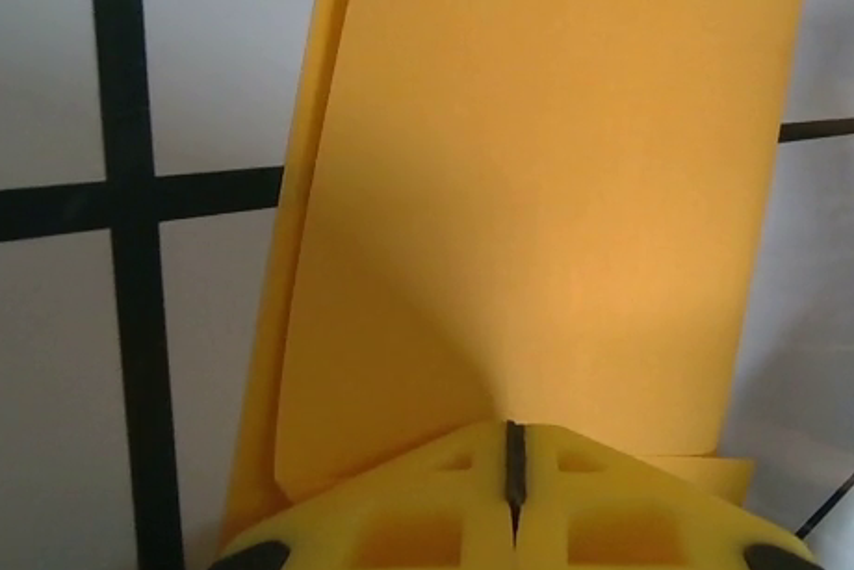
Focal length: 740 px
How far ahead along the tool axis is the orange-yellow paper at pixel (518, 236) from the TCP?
About 1.5 cm.
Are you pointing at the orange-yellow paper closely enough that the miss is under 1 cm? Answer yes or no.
no
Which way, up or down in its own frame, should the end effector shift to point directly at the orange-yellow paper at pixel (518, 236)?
Up.
